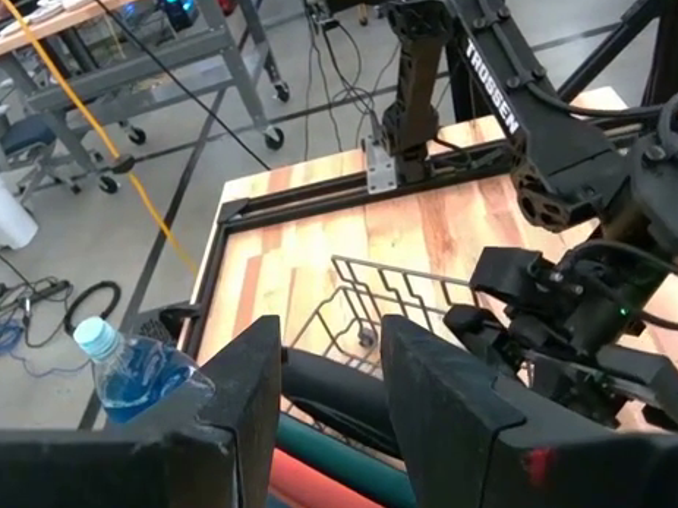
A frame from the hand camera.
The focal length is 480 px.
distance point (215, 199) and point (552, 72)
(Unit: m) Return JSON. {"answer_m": 1.83}
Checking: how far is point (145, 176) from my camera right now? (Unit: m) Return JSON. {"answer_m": 2.93}
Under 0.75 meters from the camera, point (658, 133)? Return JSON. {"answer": true}
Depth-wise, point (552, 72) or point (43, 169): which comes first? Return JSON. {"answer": "point (552, 72)"}
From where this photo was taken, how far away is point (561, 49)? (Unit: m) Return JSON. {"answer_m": 2.63}
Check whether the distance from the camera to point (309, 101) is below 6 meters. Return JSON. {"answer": true}
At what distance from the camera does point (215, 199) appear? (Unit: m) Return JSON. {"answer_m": 2.49}
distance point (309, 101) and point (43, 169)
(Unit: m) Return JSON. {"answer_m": 1.87}
